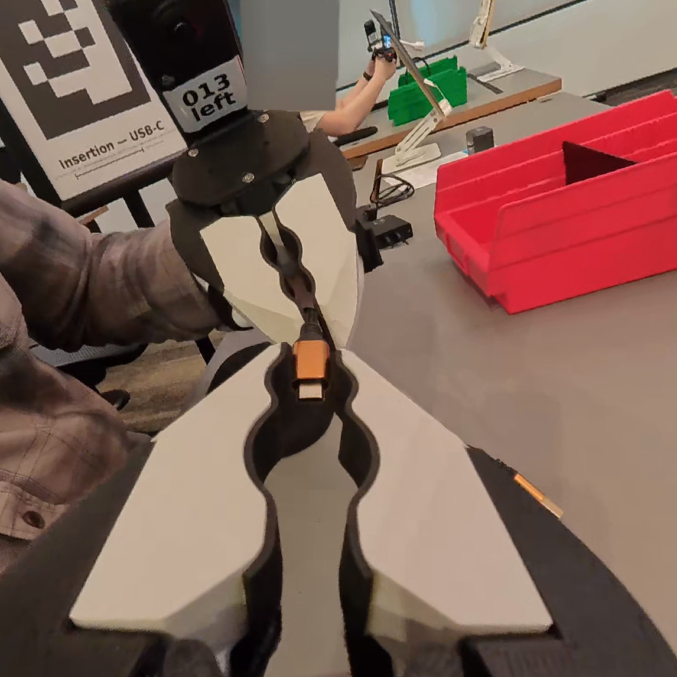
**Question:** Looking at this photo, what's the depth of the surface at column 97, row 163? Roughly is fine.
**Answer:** Depth: 26 in.

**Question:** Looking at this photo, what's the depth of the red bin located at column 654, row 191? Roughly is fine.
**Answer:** Depth: 16 in.

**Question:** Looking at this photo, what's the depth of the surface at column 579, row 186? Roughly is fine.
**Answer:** Depth: 15 in.

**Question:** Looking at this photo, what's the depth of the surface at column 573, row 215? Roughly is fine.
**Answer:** Depth: 16 in.

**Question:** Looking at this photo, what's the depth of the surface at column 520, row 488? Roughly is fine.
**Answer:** Depth: 3 in.

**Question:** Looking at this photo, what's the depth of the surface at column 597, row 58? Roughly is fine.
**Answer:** Depth: 182 in.

